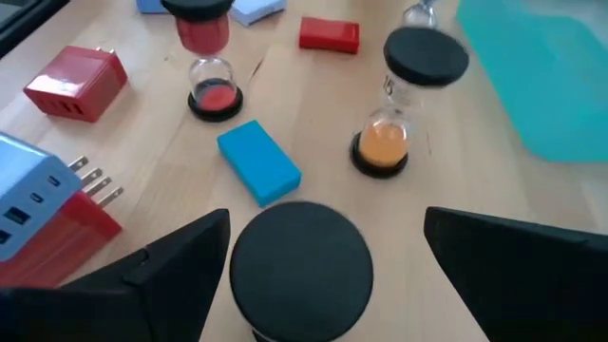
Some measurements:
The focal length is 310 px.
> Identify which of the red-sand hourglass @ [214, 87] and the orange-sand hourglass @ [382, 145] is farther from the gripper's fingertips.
the red-sand hourglass
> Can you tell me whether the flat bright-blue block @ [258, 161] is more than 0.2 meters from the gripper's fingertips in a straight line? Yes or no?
no
